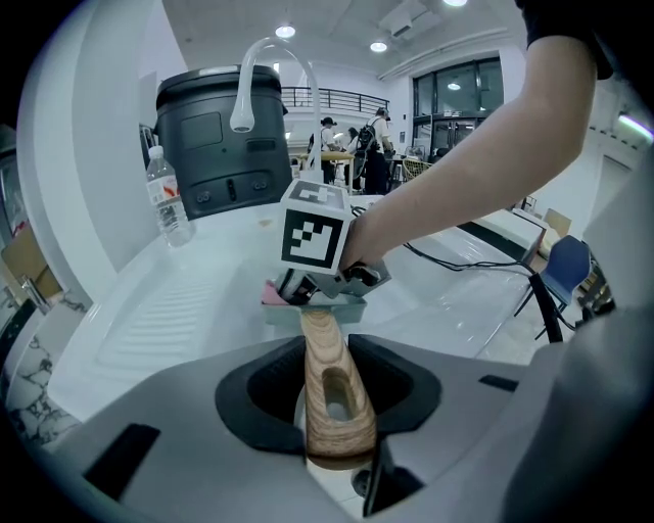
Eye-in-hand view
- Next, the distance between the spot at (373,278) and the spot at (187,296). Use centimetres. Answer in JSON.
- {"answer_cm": 30.9}
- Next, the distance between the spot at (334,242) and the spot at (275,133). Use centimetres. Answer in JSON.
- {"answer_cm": 68.2}
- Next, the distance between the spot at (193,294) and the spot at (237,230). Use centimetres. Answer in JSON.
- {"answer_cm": 18.8}
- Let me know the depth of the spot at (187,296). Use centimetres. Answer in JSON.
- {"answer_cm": 20.6}
